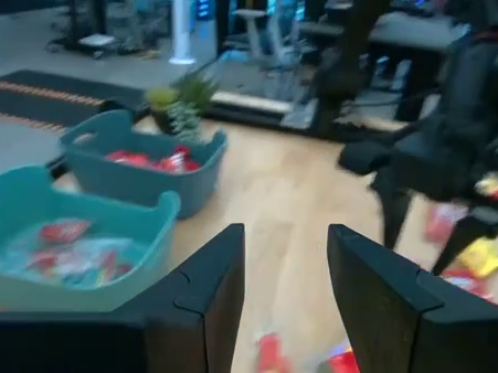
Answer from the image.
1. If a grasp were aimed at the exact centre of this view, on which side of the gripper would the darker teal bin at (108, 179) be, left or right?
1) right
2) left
2
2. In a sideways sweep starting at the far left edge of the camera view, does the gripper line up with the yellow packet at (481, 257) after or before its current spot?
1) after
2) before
1
